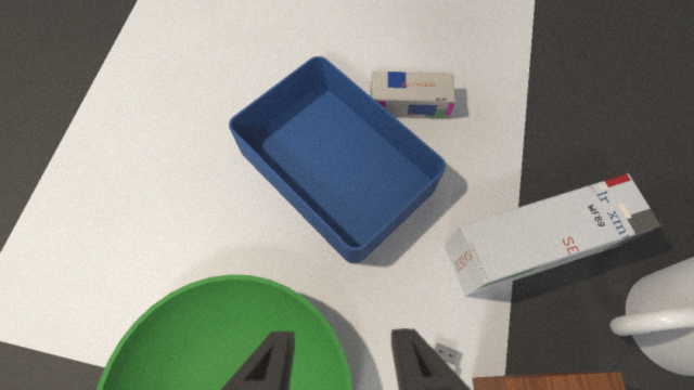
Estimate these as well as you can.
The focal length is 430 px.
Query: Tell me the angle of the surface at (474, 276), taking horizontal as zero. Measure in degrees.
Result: 90 degrees.
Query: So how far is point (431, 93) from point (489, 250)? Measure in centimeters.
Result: 12.8cm.
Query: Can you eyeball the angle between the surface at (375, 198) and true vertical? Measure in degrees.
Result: 90 degrees.
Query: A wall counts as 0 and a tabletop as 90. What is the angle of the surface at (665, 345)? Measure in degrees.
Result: 3 degrees.
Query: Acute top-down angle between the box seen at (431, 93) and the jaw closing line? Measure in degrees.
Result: 3 degrees.
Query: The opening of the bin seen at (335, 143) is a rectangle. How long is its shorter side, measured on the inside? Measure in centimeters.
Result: 8.5cm.
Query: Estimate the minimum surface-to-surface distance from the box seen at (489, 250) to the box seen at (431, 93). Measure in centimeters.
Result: 9.4cm.
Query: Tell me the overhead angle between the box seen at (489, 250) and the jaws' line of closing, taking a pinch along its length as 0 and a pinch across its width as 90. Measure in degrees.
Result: 16 degrees.
